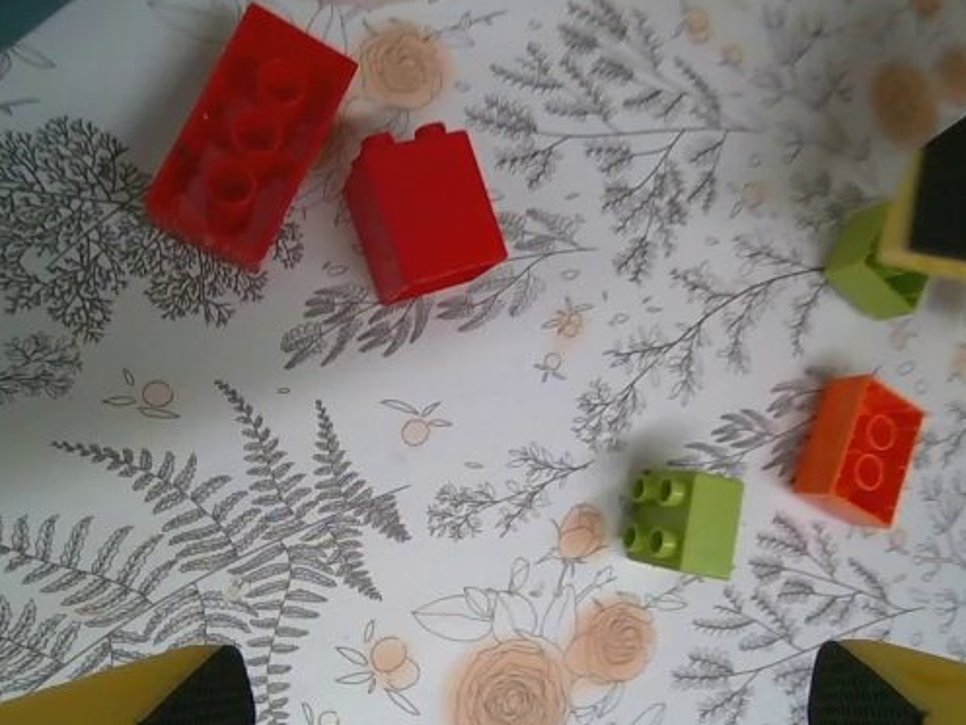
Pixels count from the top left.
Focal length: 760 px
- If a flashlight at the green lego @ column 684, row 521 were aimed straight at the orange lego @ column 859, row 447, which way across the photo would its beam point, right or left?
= right
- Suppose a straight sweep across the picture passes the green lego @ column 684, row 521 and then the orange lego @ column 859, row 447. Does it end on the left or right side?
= right
